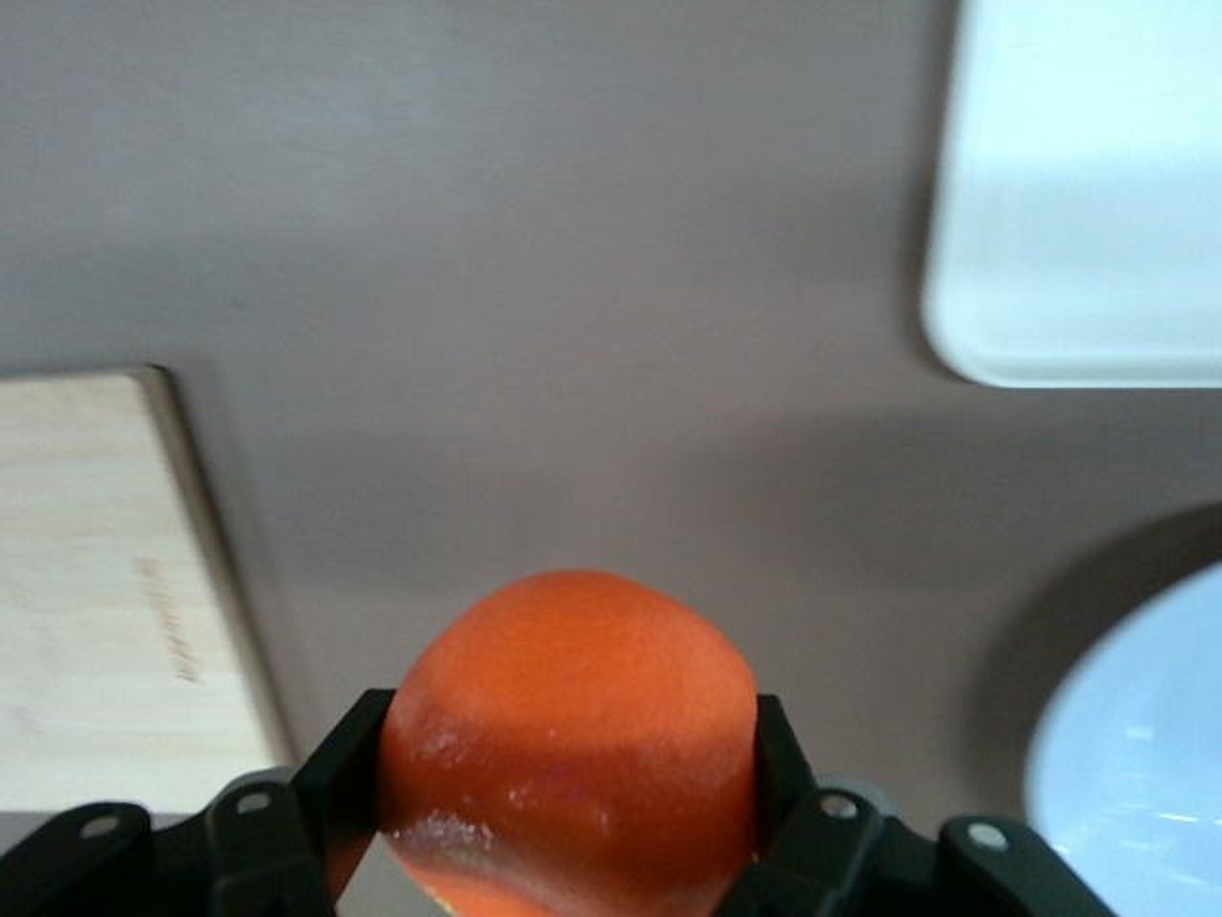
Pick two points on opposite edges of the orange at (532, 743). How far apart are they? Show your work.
Actual size ≈ 6.6 cm
Edge pixels: (382, 743), (753, 743)
Size in the image = 753 - 382 = 371 px
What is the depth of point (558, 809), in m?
0.114
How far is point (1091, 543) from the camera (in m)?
0.301
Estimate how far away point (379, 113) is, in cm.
26.3
